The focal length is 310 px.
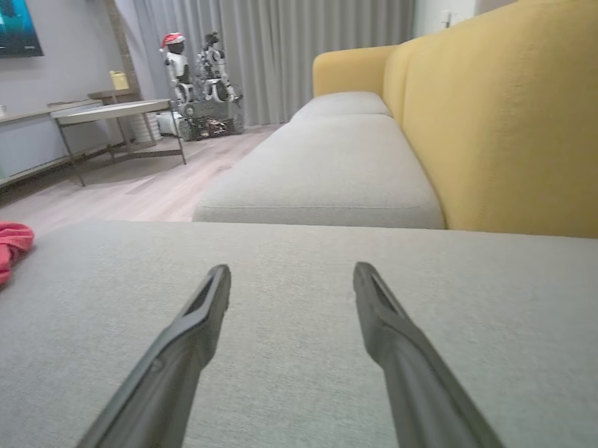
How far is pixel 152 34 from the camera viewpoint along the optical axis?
3655 millimetres

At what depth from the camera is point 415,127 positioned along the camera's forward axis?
111.5cm

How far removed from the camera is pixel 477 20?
682 millimetres

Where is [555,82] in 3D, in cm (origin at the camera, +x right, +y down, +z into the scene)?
(35.7, -19.7, 44.1)

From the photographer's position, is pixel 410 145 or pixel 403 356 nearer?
pixel 403 356

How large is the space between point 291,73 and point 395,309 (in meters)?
3.969

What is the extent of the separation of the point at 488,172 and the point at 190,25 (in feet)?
13.280

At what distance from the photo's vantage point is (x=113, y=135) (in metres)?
2.751

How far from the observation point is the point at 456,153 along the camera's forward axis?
0.631 metres

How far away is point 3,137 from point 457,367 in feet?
8.757

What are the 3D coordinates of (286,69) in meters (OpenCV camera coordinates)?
(-0.144, -1.762, 3.635)

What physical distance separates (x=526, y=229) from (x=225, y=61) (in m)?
3.492

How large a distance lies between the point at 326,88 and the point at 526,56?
8.501ft

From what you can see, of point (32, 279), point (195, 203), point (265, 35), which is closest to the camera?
point (32, 279)

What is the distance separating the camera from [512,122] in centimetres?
48.1

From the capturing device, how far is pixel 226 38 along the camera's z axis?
3.580 meters

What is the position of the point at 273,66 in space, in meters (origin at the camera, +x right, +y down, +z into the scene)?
(-0.294, -1.800, 3.635)

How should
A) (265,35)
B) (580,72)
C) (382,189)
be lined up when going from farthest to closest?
(265,35), (382,189), (580,72)

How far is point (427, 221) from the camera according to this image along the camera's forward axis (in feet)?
2.052

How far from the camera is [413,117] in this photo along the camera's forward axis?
1.170 meters

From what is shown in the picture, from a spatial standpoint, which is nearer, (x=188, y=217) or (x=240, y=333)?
(x=240, y=333)

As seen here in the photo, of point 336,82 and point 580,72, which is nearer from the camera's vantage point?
point 580,72

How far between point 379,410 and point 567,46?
52.9 cm
